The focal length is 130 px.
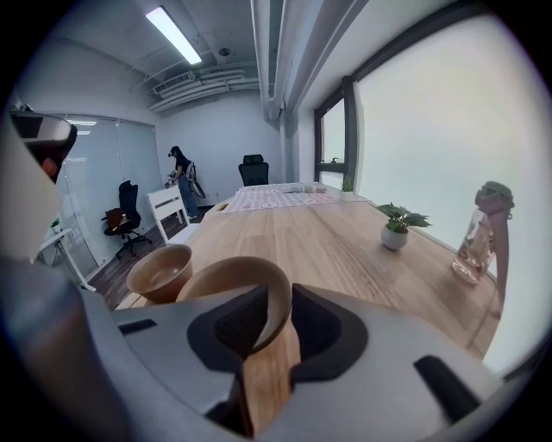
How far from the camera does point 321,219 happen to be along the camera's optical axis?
0.398m

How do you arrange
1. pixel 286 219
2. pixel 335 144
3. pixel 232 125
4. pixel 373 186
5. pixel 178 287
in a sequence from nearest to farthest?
pixel 178 287
pixel 286 219
pixel 373 186
pixel 335 144
pixel 232 125

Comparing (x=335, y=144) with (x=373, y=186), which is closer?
(x=373, y=186)

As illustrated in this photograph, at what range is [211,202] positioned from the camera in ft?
10.433

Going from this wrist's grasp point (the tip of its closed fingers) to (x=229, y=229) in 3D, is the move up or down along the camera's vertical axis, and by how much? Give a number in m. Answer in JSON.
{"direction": "up", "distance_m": 0.026}

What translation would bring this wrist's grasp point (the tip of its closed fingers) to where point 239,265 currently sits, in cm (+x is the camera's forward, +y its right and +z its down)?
(5.4, -4.5, 0.6)

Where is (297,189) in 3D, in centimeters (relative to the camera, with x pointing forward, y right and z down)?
(80.5, 11.9, -19.3)

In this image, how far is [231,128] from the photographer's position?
2.515m

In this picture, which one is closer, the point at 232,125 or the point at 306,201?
the point at 306,201

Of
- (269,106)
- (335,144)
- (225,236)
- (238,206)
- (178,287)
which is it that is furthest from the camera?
(269,106)

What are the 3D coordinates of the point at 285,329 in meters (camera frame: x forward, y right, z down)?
(0.123, 0.007, 0.124)

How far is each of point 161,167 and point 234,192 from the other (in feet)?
7.113

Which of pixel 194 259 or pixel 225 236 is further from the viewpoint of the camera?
pixel 225 236

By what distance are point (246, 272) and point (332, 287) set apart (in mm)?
126

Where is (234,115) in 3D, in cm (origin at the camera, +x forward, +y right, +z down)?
(239.9, -102.2, -237.9)

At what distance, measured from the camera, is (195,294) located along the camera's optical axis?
122 mm

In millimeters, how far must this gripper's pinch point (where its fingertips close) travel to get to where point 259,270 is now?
54

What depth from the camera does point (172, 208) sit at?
101.9 cm

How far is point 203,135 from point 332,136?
283.6cm

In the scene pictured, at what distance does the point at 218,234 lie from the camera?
1.137ft

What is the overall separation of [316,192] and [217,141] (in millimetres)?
2966

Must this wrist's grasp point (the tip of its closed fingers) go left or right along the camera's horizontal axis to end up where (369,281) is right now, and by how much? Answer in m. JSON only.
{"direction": "right", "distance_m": 0.148}

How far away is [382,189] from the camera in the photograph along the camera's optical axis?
841 millimetres

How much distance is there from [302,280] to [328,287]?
4.0 centimetres

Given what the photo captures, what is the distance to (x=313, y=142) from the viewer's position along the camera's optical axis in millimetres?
1834

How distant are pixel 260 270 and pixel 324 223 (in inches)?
10.87

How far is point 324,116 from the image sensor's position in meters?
1.513
